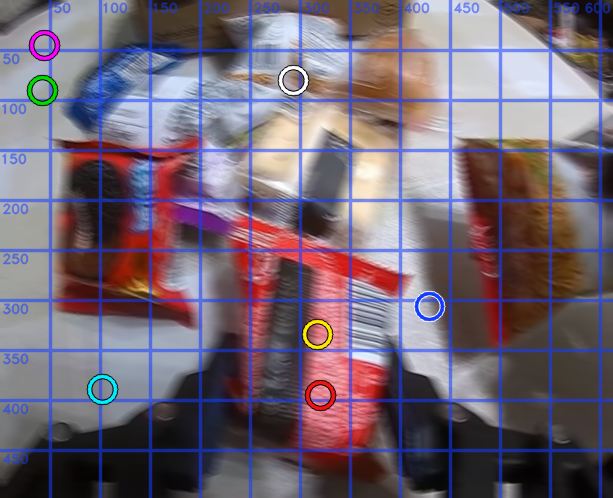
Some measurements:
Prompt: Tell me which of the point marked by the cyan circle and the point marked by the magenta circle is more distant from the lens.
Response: That's the point marked by the magenta circle.

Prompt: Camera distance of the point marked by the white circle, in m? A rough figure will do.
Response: I'd say 0.18 m.

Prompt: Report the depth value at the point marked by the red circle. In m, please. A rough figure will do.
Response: That's 0.09 m.

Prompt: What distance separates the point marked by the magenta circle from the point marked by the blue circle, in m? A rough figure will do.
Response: Approximately 0.48 m.

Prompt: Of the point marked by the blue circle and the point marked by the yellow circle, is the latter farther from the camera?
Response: no

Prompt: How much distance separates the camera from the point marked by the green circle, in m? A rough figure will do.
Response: Depth: 0.23 m.

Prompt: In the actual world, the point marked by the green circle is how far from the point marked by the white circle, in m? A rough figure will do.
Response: The distance is about 0.24 m.

